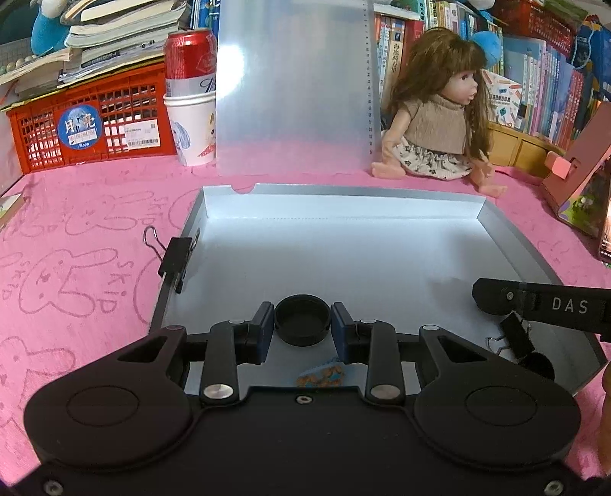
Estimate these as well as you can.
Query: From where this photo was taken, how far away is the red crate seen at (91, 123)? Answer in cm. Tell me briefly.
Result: 33.7 centimeters.
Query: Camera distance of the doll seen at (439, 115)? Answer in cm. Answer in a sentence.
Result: It's 34.4 centimeters away.
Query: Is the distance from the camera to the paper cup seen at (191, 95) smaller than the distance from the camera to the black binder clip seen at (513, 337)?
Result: Nope.
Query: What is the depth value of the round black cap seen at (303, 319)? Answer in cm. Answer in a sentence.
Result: The depth is 16.8 centimeters.
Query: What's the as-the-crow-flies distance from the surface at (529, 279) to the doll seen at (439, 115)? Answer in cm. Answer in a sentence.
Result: That's roughly 25.6 centimeters.
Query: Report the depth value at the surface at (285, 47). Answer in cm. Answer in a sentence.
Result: That's 31.8 centimeters.
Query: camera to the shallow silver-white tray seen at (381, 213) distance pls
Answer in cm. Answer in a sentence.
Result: The camera is 26.7 centimeters from the shallow silver-white tray seen at (381, 213).
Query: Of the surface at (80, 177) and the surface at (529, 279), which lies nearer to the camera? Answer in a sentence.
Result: Pretty sure it's the surface at (529, 279).
